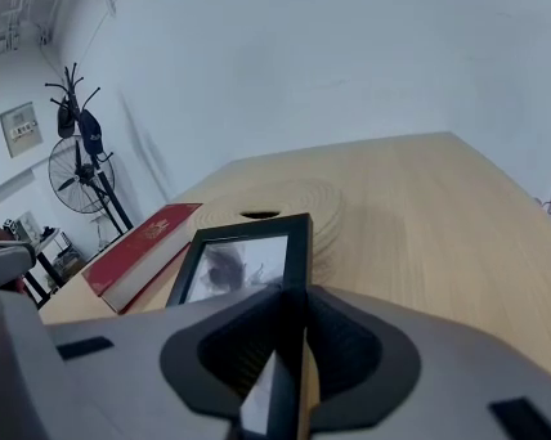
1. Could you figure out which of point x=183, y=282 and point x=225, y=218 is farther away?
point x=225, y=218
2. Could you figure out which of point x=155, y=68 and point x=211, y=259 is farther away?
point x=155, y=68
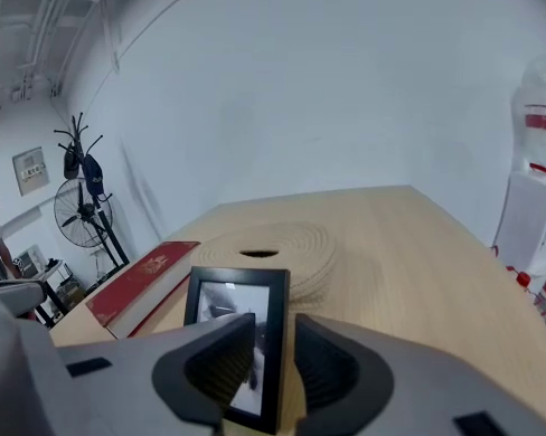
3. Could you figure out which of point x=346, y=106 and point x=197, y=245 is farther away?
point x=346, y=106
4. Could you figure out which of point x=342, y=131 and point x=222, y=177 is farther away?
point x=222, y=177
